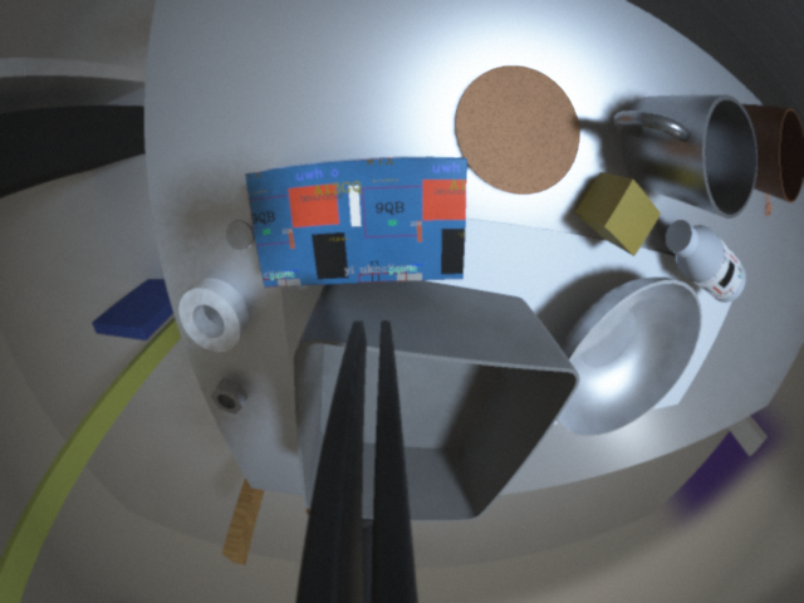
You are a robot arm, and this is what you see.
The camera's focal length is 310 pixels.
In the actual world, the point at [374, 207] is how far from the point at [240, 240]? 4.8 in
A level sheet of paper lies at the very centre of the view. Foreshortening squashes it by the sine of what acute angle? 63°
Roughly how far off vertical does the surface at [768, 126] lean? 0°
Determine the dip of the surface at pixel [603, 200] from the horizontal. 90°
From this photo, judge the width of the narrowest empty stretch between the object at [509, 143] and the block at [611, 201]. 1.0 in
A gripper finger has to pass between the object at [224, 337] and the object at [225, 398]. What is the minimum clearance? 1.9 in
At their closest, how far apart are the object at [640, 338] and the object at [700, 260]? 0.7 in
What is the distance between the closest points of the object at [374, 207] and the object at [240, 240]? 1.0 in
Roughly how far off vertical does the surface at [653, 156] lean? 0°
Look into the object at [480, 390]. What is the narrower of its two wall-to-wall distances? 6.3 in
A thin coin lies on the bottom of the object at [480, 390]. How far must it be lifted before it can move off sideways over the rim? 3.5 in
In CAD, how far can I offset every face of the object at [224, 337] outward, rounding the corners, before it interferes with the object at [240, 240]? 1.3 in
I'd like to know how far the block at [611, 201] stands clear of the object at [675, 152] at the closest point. 0.7 in
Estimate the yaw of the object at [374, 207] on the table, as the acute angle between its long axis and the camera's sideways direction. 2°
